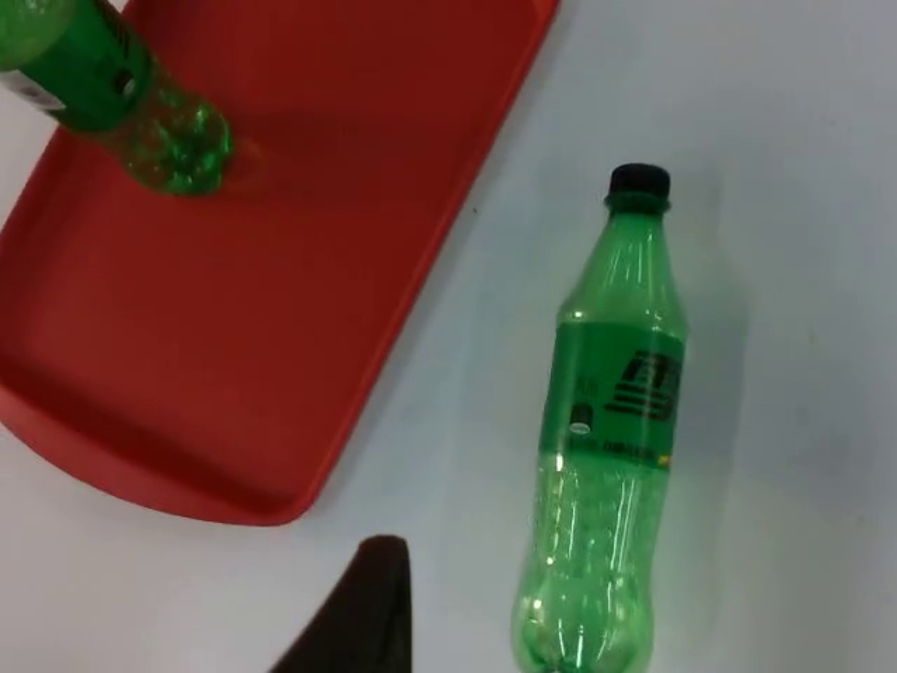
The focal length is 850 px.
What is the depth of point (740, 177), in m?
0.444
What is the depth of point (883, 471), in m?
0.400
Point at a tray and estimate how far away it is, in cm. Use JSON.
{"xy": [194, 347], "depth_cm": 48.9}
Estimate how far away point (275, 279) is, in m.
0.487
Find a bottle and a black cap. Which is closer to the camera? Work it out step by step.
Bottle: at (583, 616), depth ≈ 37.4 cm
Black cap: at (634, 178), depth ≈ 41.3 cm
Comparison: 37.4 < 41.3
Closer to the camera: bottle
